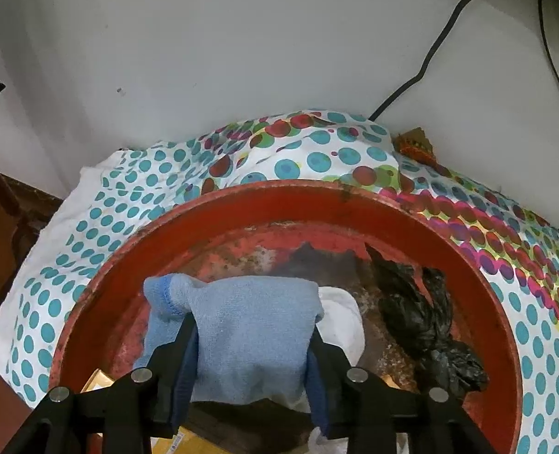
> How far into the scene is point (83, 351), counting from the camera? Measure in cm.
13.7 cm
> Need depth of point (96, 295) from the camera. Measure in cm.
15.2 cm
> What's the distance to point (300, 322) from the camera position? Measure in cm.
10.0 cm
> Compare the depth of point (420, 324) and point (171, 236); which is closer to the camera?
point (420, 324)
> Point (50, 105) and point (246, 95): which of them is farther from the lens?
point (50, 105)
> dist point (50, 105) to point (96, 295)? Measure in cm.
69.8 cm
